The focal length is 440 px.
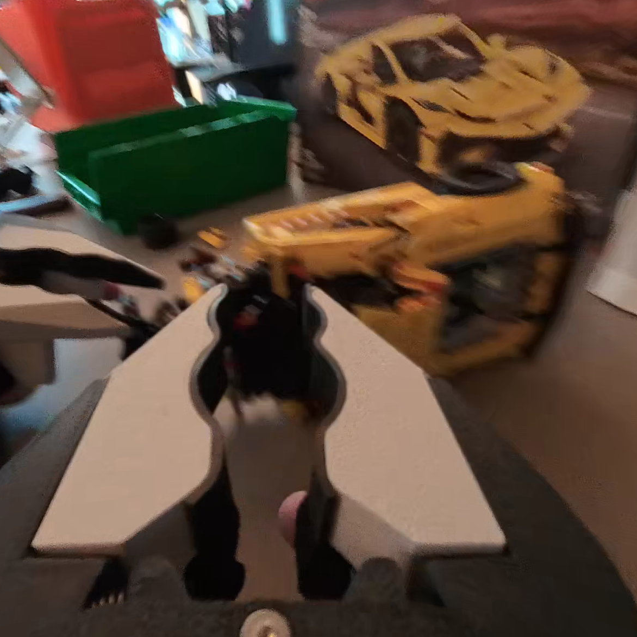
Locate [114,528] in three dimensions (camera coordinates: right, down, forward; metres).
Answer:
(-0.031, 0.031, 0.061)

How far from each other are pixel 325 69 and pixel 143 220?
0.295 metres

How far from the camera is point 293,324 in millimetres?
189

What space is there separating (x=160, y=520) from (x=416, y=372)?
0.060 m

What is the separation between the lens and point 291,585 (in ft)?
0.630

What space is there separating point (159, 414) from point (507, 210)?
0.716 feet

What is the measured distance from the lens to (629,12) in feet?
1.242

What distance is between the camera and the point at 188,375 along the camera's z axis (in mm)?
92

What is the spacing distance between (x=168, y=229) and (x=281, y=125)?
22.8cm

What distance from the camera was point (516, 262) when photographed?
0.266 metres

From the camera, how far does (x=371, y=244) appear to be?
0.721ft

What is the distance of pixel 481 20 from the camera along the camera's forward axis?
0.440m

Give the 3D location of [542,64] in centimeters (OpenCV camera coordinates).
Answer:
(19.5, -22.5, 42.5)

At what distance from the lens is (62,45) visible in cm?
85.8

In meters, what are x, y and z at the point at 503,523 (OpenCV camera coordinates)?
(0.027, 0.031, 0.068)

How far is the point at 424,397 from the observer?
0.092m

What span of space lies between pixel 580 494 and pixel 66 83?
110.8cm
